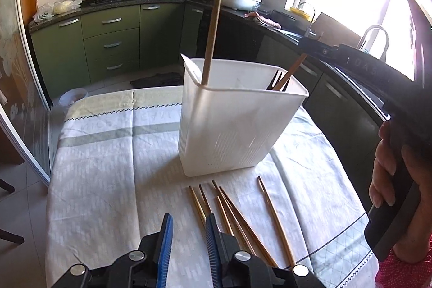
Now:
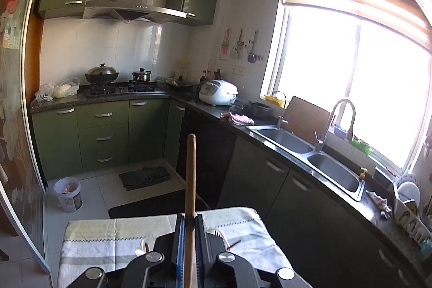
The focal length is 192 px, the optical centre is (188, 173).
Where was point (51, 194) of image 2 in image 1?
[56, 112]
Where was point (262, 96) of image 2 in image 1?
[287, 8]
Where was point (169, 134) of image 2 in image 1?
[185, 38]
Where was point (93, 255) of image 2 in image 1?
[103, 129]
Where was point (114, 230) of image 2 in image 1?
[131, 99]
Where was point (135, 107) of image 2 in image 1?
[147, 11]
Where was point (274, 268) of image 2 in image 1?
[326, 159]
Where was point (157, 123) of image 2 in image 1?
[171, 27]
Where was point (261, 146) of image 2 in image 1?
[291, 46]
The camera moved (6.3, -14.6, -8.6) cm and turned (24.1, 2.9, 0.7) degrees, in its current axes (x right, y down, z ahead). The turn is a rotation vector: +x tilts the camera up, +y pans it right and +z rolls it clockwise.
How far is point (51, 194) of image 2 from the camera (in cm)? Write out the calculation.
Same point in image 1: (56, 112)
Lens distortion: too large to triangulate
Estimated depth ≈ 142.3 cm
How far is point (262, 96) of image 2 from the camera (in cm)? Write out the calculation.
Same point in image 1: (287, 8)
Lens distortion: too large to triangulate
Estimated depth ≈ 152.6 cm
